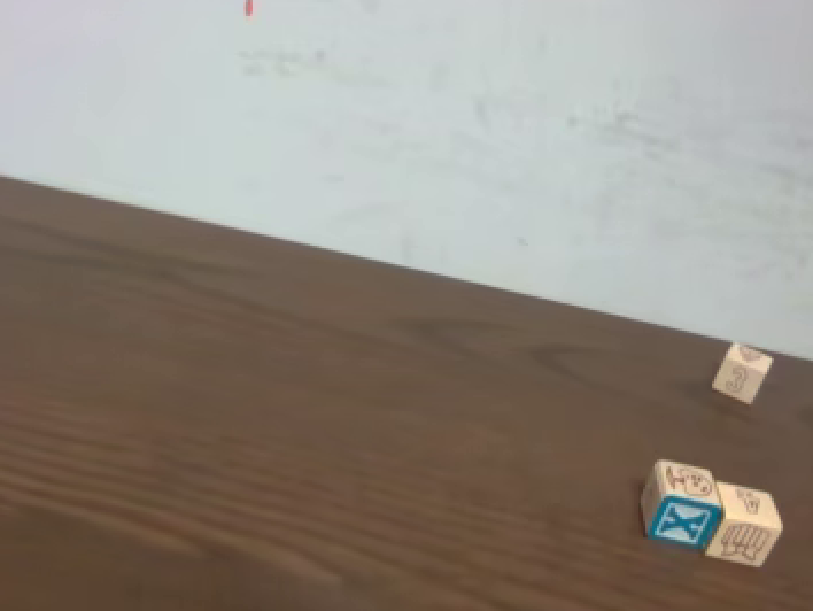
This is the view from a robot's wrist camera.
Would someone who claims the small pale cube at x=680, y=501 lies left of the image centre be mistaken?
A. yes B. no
A
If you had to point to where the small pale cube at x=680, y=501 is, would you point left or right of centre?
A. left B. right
B
